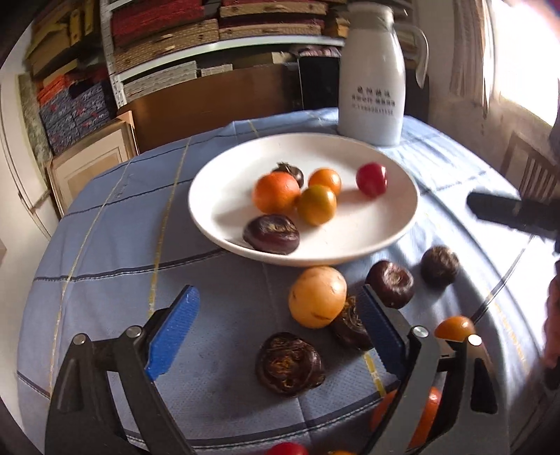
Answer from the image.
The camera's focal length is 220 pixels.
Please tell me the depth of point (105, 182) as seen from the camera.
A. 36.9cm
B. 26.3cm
A
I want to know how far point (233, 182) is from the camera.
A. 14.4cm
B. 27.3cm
B
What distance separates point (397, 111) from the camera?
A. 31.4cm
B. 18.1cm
A
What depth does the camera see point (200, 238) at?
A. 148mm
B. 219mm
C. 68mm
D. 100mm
B
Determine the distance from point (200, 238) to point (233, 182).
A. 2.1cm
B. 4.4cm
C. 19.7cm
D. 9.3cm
D
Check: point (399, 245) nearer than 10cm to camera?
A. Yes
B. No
B
